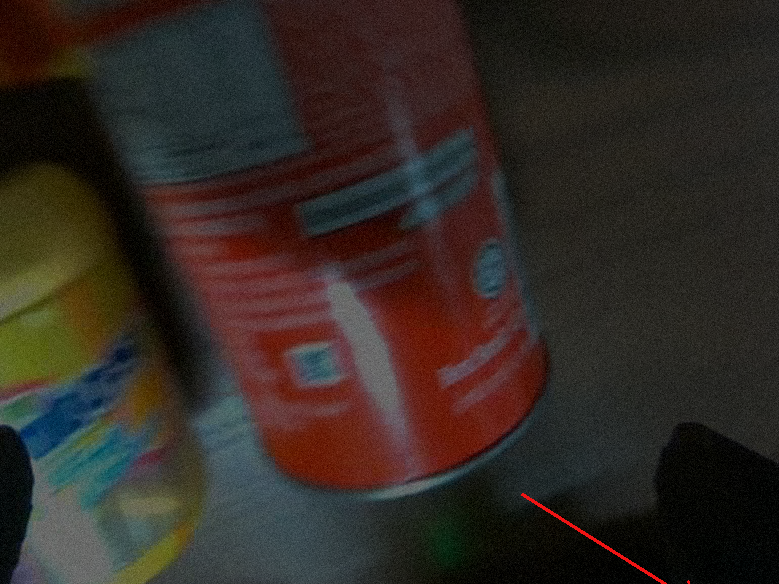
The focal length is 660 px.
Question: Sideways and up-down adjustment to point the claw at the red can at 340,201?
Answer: You'd go 0.001 m right and 0.034 m up.

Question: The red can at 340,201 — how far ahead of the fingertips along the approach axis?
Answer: Around 0.023 m to go.

